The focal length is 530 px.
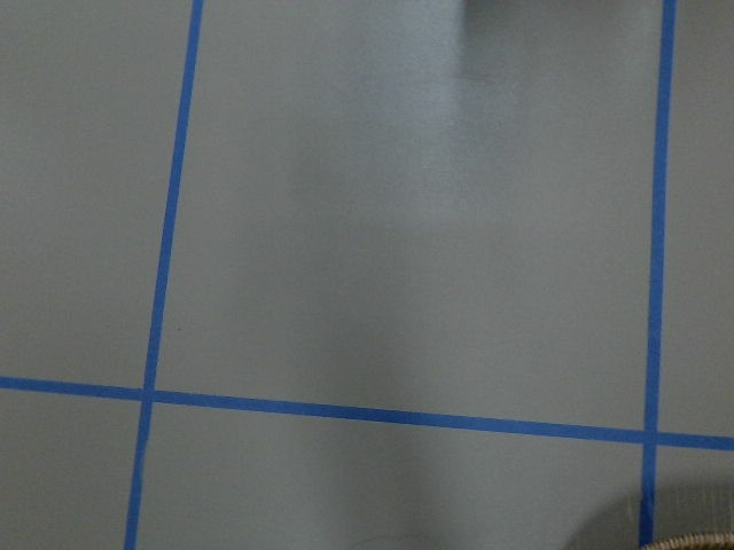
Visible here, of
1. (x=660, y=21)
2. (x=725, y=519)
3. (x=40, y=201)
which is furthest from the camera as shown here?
(x=40, y=201)

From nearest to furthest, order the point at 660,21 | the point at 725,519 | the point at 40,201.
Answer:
1. the point at 725,519
2. the point at 660,21
3. the point at 40,201

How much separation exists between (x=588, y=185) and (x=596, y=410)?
0.582 ft

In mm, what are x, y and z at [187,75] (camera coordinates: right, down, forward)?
(-159, -176, 467)

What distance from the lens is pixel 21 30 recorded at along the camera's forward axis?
0.489 meters

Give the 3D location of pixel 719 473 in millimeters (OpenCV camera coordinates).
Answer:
(264, 150, 394)

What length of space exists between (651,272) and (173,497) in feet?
1.390

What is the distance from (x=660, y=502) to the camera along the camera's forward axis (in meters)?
0.396

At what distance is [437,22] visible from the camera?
448 mm

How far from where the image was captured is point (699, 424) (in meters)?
0.398

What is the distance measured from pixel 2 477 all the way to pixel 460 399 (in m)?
0.393

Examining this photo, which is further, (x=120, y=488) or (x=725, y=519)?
(x=120, y=488)

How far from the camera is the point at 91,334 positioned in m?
0.453

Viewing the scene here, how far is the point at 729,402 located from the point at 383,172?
0.321m

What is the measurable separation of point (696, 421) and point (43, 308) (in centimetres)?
54.1

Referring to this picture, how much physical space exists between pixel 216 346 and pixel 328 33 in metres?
0.285

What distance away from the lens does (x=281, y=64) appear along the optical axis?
45.9 centimetres

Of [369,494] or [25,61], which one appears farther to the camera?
[25,61]

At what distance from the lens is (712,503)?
1.287ft

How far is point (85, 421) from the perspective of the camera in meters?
0.446

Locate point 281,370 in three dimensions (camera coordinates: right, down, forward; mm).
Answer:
(-70, 80, 434)

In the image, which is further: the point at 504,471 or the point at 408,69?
the point at 408,69

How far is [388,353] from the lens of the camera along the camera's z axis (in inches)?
16.79
